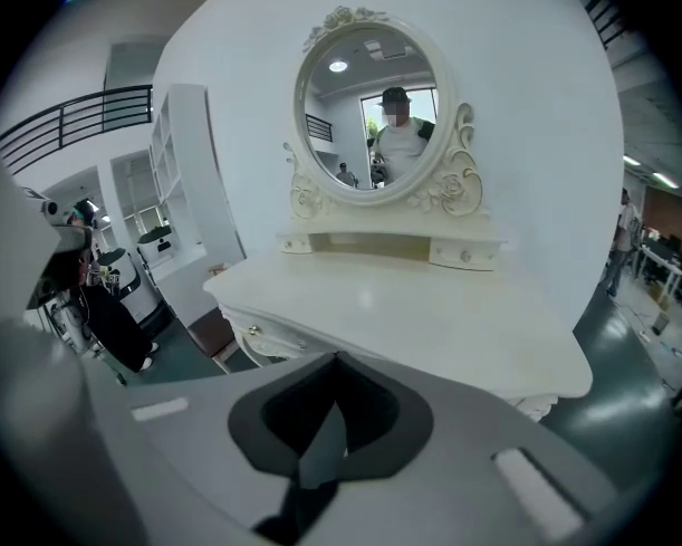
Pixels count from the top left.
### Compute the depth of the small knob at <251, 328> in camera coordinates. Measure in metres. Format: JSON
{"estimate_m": 0.43}

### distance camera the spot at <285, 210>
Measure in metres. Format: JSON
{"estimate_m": 0.74}

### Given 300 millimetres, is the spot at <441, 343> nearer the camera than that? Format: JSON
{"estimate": true}

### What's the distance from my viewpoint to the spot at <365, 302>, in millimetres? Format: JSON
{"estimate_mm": 327}

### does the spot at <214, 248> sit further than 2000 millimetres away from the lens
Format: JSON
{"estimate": false}

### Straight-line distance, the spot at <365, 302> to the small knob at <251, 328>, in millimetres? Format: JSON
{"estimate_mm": 331}

